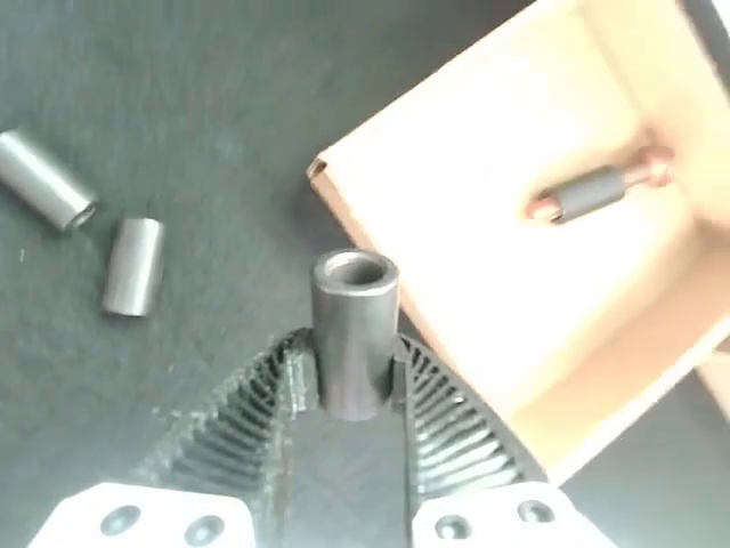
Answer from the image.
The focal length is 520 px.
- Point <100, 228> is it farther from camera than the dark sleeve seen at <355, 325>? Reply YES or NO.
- YES
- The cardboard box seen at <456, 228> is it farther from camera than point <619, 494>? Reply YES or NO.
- NO
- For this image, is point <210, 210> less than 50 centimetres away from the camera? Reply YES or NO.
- YES
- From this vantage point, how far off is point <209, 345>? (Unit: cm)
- approx. 20.6 centimetres
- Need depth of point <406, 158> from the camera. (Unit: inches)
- approx. 8.5 inches
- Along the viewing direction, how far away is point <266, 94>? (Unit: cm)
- approx. 20.1 centimetres
